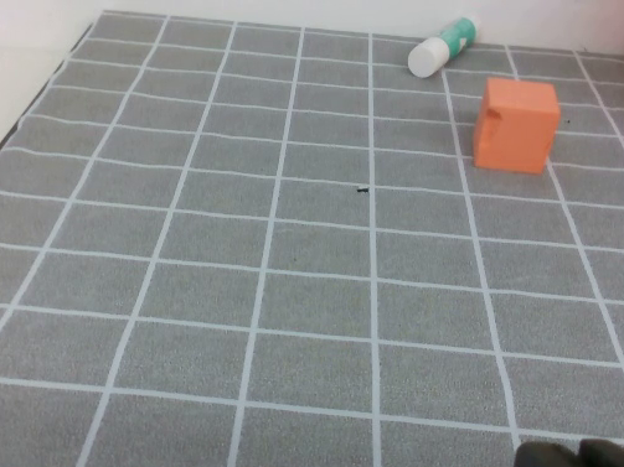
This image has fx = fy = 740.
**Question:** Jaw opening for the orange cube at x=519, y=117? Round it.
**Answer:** 4cm wide.

